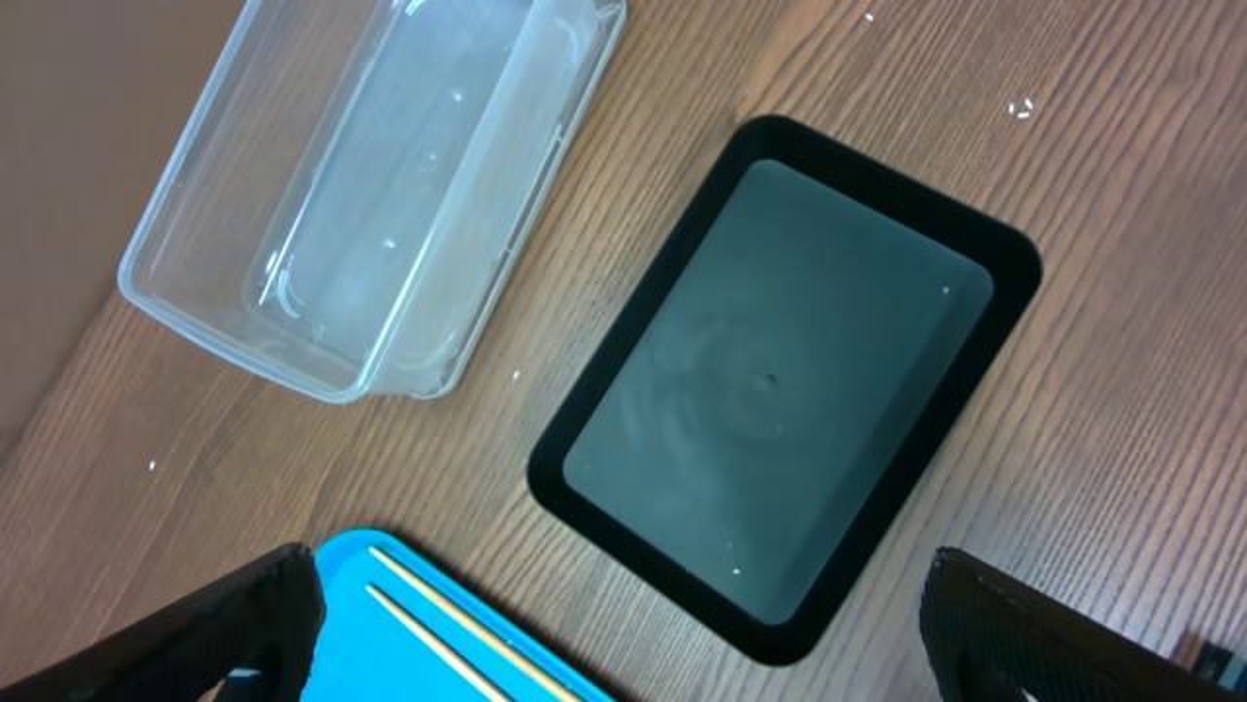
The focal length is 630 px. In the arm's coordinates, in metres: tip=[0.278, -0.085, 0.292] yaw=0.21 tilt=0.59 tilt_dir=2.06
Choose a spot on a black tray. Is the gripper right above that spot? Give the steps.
Black tray: pixel (838, 314)
Spot straight below the gripper: (708, 471)
Offset right in the image ≈ 0.079 m
Offset up in the image ≈ 0.095 m
Image right, in the arm's axes = (cos(yaw), sin(yaw)) = (cos(0.21), sin(0.21)) = (0.978, 0.208)
Image up, in the arm's axes = (-sin(yaw), cos(yaw)) = (-0.208, 0.978)
Move = offset right × image right + offset up × image up = 0.079 × (0.978, 0.208) + 0.095 × (-0.208, 0.978) = (0.058, 0.109) m
Target = tip + move = (0.278, -0.085) + (0.058, 0.109) = (0.336, 0.024) m
Distance to move = √(0.058² + 0.109²) = 0.123 m
Lined up (within 0.02 m)? 0.123 ≥ 0.02, so no
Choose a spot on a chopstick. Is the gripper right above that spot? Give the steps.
Chopstick: pixel (417, 584)
Spot straight below the gripper: (708, 471)
Offset right in the image ≈ -0.188 m
Offset up in the image ≈ -0.075 m
Image right, in the arm's axes = (cos(yaw), sin(yaw)) = (cos(0.21), sin(0.21)) = (0.978, 0.208)
Image up, in the arm's axes = (-sin(yaw), cos(yaw)) = (-0.208, 0.978)
Move = offset right × image right + offset up × image up = -0.188 × (0.978, 0.208) + (-0.075) × (-0.208, 0.978) = (-0.168, -0.112) m
Target = tip + move = (0.278, -0.085) + (-0.168, -0.112) = (0.110, -0.197) m
Distance to move = √((-0.168)² + (-0.112)²) = 0.202 m
Lined up (within 0.02 m)? 0.202 ≥ 0.02, so no
